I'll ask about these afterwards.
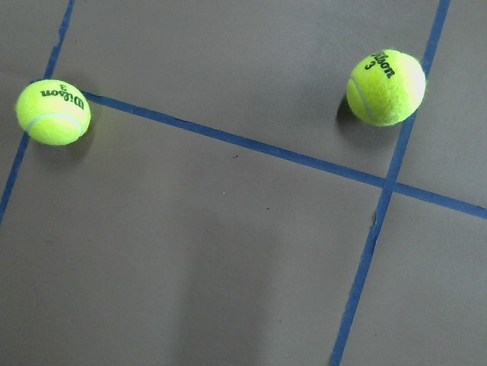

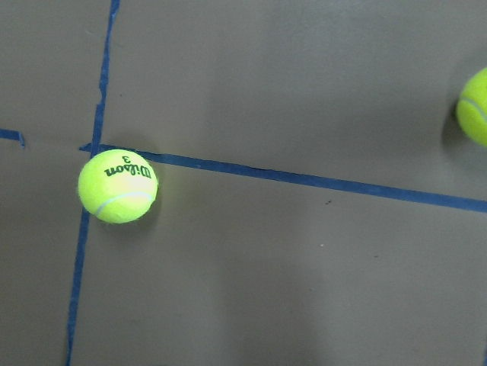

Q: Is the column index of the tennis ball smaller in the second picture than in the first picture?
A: yes
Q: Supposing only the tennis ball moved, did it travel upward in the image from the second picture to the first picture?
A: yes
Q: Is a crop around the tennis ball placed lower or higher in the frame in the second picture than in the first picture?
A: lower
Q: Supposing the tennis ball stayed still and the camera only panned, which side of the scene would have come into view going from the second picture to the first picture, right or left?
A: left
